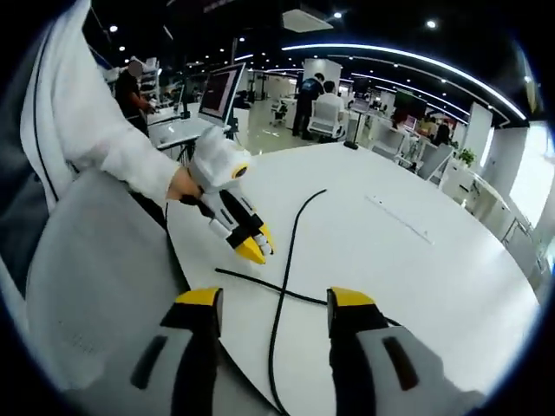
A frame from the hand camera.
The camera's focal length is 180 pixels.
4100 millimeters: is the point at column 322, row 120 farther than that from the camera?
no
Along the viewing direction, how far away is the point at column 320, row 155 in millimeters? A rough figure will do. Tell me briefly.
Approximately 843 millimeters.
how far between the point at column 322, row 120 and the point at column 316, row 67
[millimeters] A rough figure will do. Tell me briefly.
~3686 millimeters
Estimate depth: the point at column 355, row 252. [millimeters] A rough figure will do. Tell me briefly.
It's 376 millimeters away.
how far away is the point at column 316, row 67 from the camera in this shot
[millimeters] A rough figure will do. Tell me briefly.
The depth is 4390 millimeters.
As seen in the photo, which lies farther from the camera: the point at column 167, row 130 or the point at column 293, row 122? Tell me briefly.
The more distant is the point at column 293, row 122.
